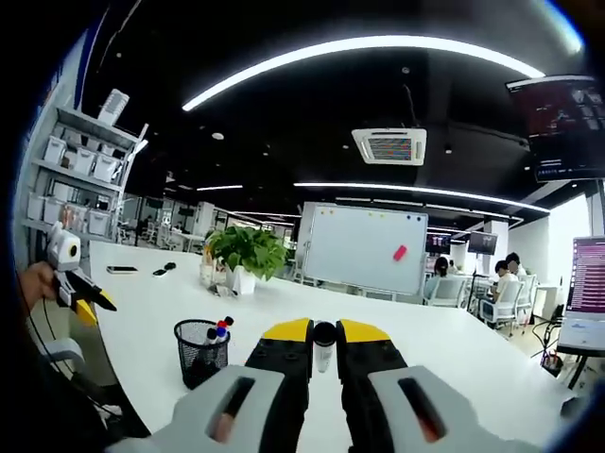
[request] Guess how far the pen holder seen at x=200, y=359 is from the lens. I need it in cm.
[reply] Around 19.2 cm.
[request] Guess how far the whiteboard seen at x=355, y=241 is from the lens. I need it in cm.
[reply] Around 147.2 cm.
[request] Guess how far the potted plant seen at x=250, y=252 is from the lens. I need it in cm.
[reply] Around 76.7 cm.
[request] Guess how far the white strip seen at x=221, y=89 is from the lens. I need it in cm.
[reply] Around 170.4 cm.
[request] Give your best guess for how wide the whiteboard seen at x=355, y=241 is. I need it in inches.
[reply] Around 22.8 in.
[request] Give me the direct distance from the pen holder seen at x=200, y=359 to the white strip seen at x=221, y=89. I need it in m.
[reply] Around 2.571 m.
